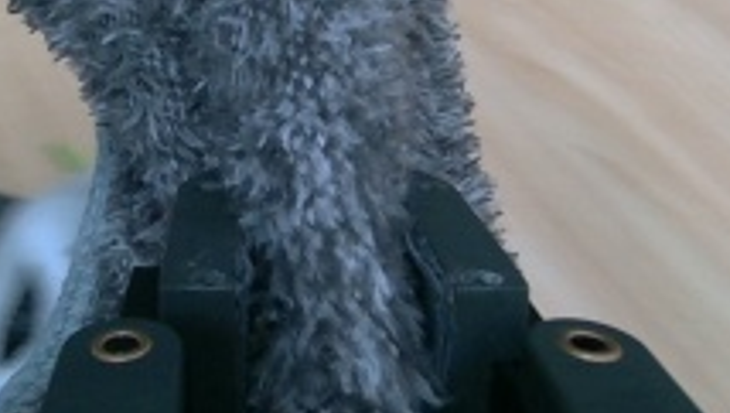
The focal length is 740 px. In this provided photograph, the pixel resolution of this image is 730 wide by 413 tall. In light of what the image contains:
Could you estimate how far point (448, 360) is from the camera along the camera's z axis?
0.08 m

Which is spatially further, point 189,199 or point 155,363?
point 189,199

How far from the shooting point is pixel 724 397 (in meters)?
0.26

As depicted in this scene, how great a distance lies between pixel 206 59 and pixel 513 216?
0.685ft

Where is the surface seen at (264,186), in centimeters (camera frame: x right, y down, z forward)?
(-1.2, -0.2, 8.5)

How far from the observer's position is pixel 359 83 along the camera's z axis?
0.09 metres

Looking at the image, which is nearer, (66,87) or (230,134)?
(230,134)

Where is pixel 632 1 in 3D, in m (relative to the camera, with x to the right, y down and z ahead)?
(0.110, -0.086, 0.328)

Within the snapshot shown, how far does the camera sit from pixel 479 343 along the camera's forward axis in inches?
3.09

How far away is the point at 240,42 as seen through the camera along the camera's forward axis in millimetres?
88

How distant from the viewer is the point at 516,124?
0.30 metres

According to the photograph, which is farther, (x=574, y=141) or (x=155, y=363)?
(x=574, y=141)

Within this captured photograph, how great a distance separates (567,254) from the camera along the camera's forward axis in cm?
27.9

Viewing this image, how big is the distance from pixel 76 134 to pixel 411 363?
246 millimetres

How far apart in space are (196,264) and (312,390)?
1.8cm

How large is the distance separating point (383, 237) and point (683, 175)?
239 millimetres

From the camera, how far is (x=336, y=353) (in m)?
0.08

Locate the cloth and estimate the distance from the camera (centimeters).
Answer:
[264,97], 8.7 centimeters
